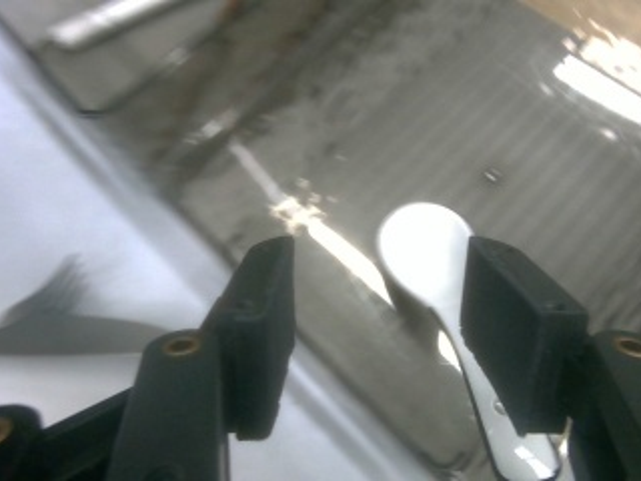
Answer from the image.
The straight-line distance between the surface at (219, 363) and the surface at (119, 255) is 18.9cm.
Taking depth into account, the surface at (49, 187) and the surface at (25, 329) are 8.3cm apart.
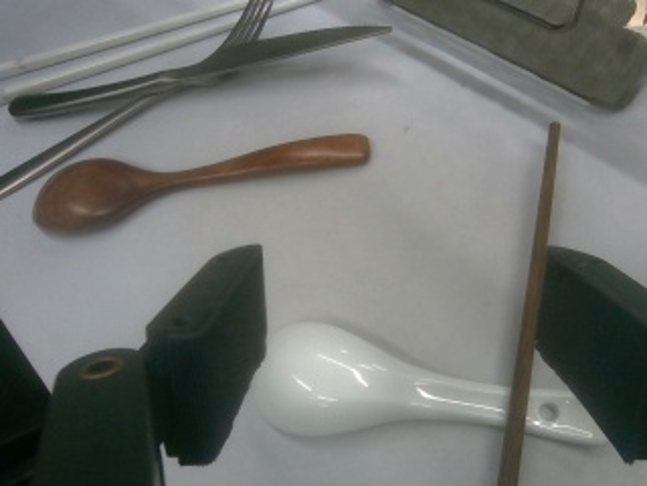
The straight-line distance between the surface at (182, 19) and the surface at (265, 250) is 17.1cm.
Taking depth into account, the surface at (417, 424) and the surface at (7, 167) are 26.6cm apart.
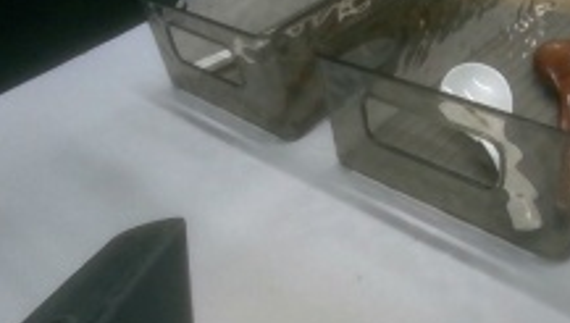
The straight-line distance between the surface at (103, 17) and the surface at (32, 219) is 39.2cm.
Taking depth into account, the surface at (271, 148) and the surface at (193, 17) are 9.8cm apart.
